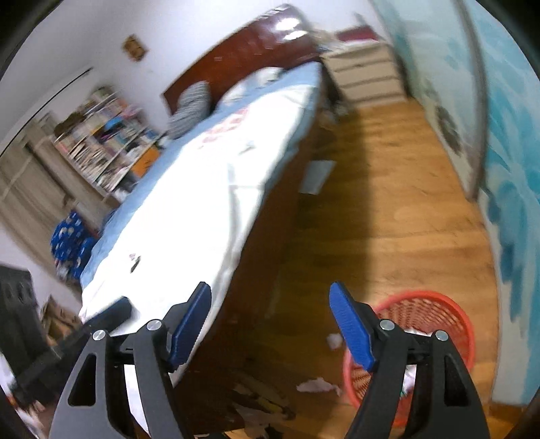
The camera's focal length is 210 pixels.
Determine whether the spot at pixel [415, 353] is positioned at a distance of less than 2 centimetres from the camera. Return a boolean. false
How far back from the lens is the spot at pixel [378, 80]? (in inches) 40.9 inches, roughly.
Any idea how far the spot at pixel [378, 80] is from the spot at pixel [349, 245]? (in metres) About 1.261 metres apart.
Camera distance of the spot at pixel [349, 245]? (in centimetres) Approximately 73.5 centimetres.
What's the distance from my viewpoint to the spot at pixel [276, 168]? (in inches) Around 16.7 inches.
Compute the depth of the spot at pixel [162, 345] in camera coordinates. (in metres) I'd say 0.068 metres.
